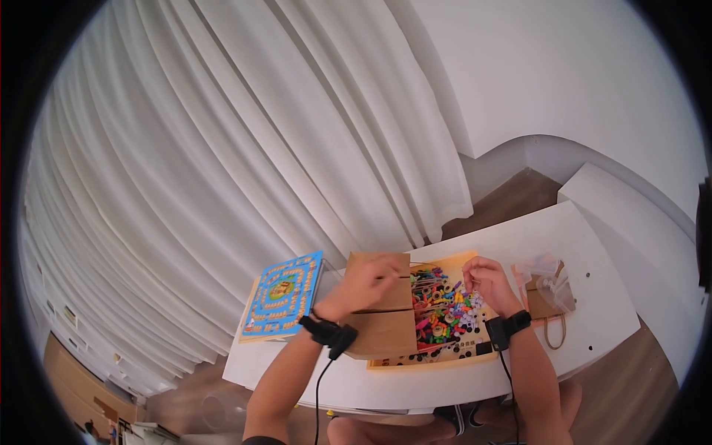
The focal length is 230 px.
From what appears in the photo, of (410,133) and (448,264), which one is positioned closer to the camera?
(448,264)

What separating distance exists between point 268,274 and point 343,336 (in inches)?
20.32

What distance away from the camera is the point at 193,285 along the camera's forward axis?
103.7 cm

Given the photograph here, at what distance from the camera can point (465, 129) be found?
106.0 centimetres

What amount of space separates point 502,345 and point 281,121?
962mm

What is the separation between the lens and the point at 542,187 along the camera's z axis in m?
1.43

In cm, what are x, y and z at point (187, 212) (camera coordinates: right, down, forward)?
(-86.6, -11.1, 86.1)

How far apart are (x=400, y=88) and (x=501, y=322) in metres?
0.89

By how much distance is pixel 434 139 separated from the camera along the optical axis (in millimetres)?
928

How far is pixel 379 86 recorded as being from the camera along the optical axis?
78.1cm

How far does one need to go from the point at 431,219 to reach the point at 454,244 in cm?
53.6

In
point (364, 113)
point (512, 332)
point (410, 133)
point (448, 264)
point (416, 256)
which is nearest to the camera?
point (512, 332)

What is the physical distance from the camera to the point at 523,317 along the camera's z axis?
340 mm

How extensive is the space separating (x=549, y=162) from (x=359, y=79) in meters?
1.53

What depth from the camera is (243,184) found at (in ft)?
2.76

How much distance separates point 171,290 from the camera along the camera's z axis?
97.6 centimetres

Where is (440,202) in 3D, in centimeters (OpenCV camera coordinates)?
(38.2, -16.2, 110.7)

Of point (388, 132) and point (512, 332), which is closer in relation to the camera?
point (512, 332)

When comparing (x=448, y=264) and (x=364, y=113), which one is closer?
(x=448, y=264)

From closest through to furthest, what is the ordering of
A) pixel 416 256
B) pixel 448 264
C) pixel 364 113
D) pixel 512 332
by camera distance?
pixel 512 332
pixel 448 264
pixel 416 256
pixel 364 113

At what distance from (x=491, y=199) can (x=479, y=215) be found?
0.17 metres

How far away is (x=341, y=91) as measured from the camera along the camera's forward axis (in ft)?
2.46

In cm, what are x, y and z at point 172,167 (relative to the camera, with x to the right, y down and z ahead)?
(-88.7, -31.2, 73.2)
